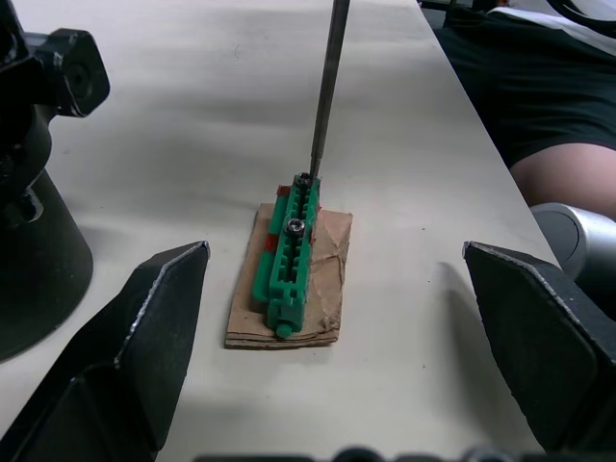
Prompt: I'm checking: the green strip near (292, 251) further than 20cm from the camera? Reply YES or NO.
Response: NO

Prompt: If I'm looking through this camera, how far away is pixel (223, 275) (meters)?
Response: 0.103m

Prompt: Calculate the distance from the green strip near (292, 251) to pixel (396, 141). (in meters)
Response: 0.078m

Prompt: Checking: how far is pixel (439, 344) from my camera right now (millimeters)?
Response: 90mm

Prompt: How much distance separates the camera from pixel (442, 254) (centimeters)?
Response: 11.0cm

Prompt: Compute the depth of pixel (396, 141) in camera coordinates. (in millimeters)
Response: 151mm

